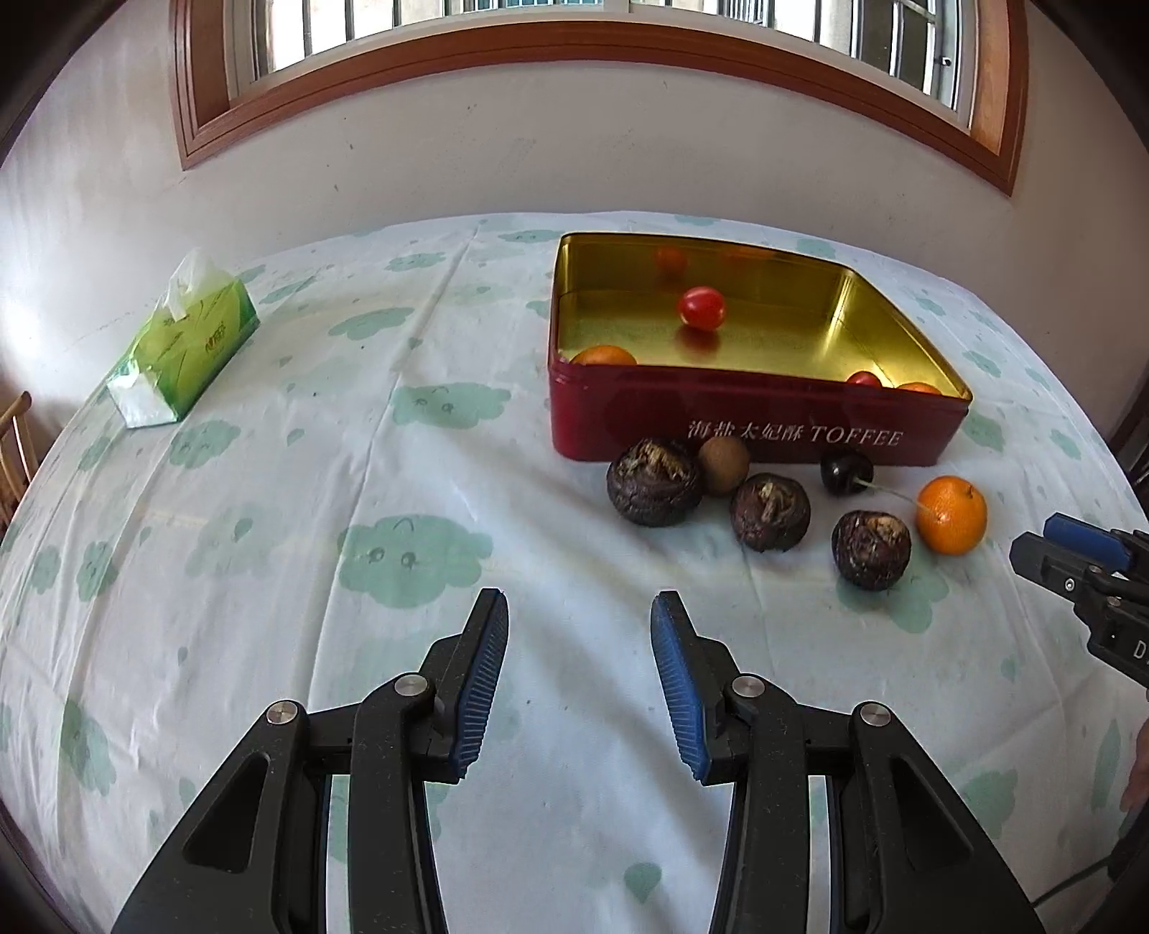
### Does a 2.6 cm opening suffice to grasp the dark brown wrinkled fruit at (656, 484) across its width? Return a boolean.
False

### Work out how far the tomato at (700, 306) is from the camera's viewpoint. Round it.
Looks like 27 cm.

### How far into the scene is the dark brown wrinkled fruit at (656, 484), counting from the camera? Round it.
It's about 17 cm away.

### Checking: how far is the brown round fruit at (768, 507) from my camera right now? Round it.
Roughly 16 cm from the viewpoint.

